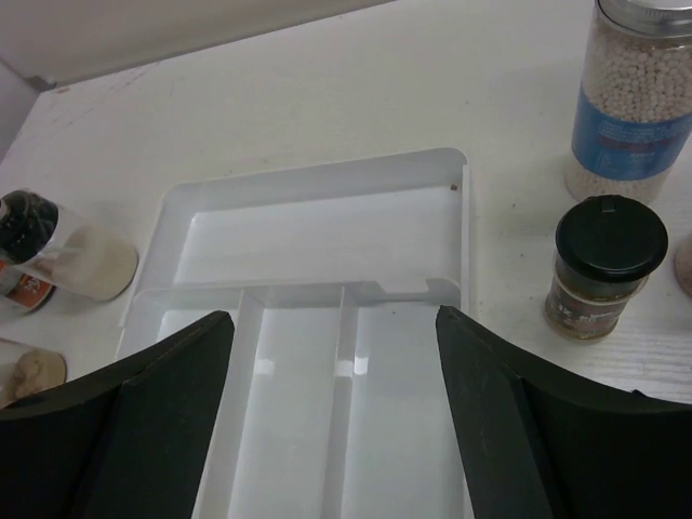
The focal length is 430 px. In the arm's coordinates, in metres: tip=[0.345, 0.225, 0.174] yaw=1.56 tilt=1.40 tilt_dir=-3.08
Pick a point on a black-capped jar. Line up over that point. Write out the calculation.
Black-capped jar: pixel (606, 266)
Spot straight below the gripper: (423, 399)
Error right in the picture ≈ 0.099 m
Error up in the picture ≈ 0.025 m
Picture right, in the arm's axes = (cos(yaw), sin(yaw)) = (cos(1.56), sin(1.56)) = (0.011, 1.000)
Picture up, in the arm's axes = (-sin(yaw), cos(yaw)) = (-1.000, 0.011)
Move = error right * picture right + error up * picture up = 0.099 * (0.011, 1.000) + 0.025 * (-1.000, 0.011) = (-0.024, 0.099) m
Target = tip + move = (0.345, 0.225) + (-0.024, 0.099) = (0.321, 0.324) m
Length of the move = sqrt((-0.024)^2 + 0.099^2) = 0.102 m
Lined up to begin with (within 0.02 m)? 0.102 >= 0.02, so no
